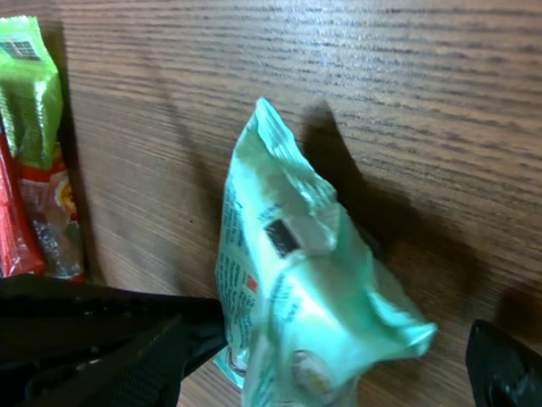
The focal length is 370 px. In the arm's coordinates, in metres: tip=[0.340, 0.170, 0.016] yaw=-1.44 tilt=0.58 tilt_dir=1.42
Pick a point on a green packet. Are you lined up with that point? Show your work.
Green packet: pixel (322, 315)
Spot straight below the gripper: (326, 336)
Error right in the image ≈ 0.005 m
Error up in the image ≈ 0.013 m
Image right, in the arm's axes = (cos(yaw), sin(yaw)) = (cos(-1.44), sin(-1.44)) = (0.130, -0.991)
Image up, in the arm's axes = (-sin(yaw), cos(yaw)) = (0.991, 0.130)
Move = error right × image right + error up × image up = 0.005 × (0.130, -0.991) + 0.013 × (0.991, 0.130) = (0.014, -0.003) m
New position = tip + move = (0.340, 0.170) + (0.014, -0.003) = (0.354, 0.167) m
Distance to move = √(0.014² + (-0.003)²) = 0.014 m
Lined up (within 0.02 m)? 0.014 < 0.02, so yes
